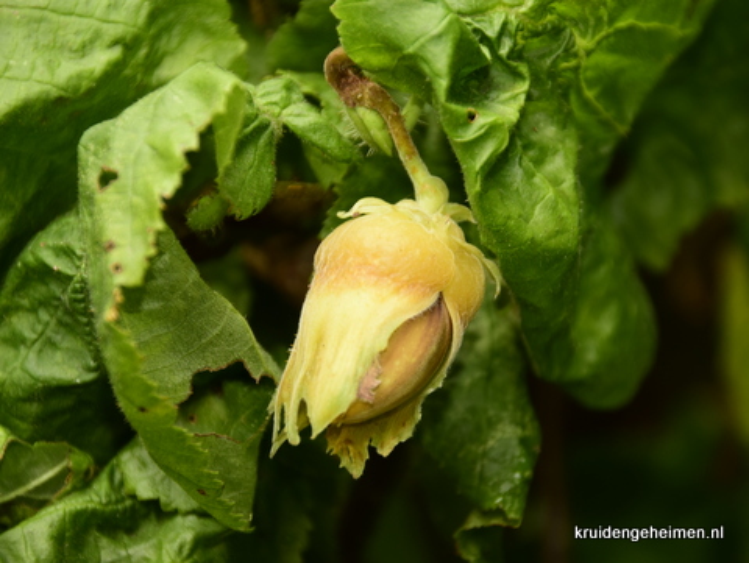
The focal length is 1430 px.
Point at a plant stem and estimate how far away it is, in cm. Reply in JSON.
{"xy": [392, 119], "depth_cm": 15.9}
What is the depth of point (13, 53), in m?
0.16
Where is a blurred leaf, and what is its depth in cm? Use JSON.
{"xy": [484, 428], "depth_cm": 18.0}
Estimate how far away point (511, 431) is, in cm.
18.0
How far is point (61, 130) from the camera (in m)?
0.17
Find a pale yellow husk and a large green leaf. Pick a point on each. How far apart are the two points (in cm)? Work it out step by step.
Pale yellow husk: pixel (369, 314), depth ≈ 14.5 cm
Large green leaf: pixel (170, 298), depth ≈ 15.2 cm
Offset in the image plane ≈ 2.1 cm
Depth offset = 15.2 - 14.5 = 0.7 cm
Total distance = sqrt(offset in the image plane^2 + depth offset^2) = sqrt(2.1^2 + 0.7^2) = 2.2 cm
